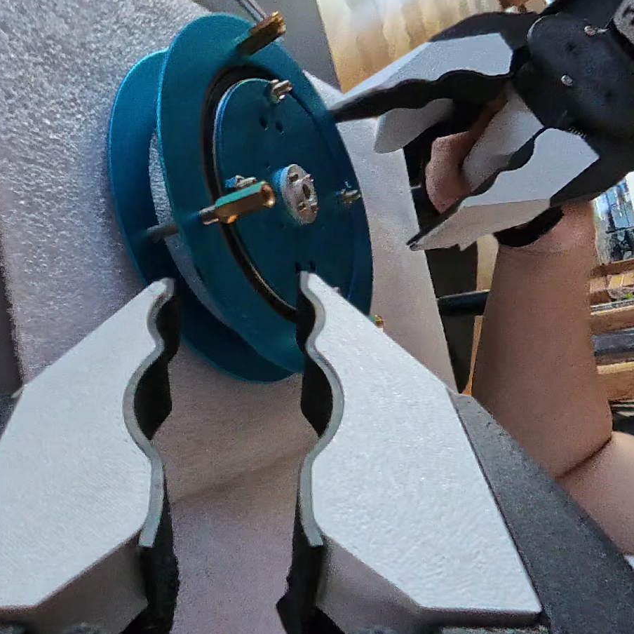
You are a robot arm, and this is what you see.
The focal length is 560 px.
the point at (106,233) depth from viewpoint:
0.152 m
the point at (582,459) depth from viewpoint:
0.451 m
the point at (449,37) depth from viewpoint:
0.278 m
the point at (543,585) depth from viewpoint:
0.069 m
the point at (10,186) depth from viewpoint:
0.128 m
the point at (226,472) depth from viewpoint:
0.171 m
